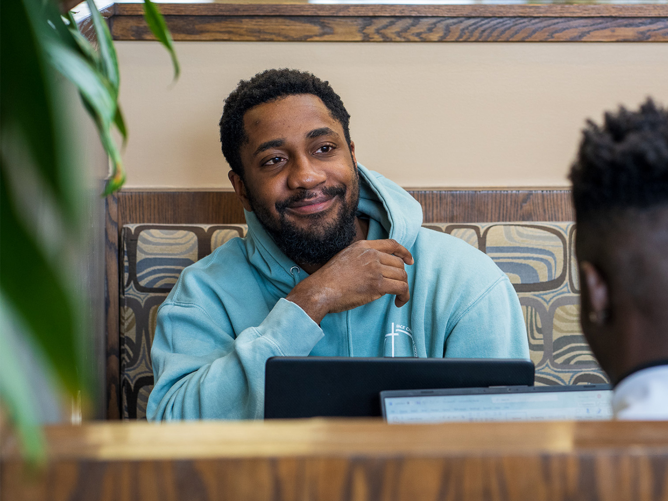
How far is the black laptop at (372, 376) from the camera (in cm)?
212.4
